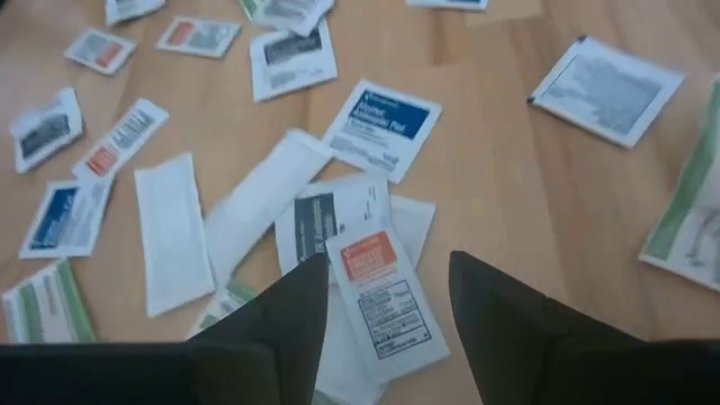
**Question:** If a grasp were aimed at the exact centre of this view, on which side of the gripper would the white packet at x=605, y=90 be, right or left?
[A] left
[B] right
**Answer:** [B]

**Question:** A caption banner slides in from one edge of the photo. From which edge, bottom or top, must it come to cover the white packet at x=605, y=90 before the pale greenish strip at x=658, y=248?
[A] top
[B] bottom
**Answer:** [A]

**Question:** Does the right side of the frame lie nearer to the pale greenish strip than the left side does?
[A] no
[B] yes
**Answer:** [B]

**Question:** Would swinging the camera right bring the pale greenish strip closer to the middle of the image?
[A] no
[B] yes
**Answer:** [B]

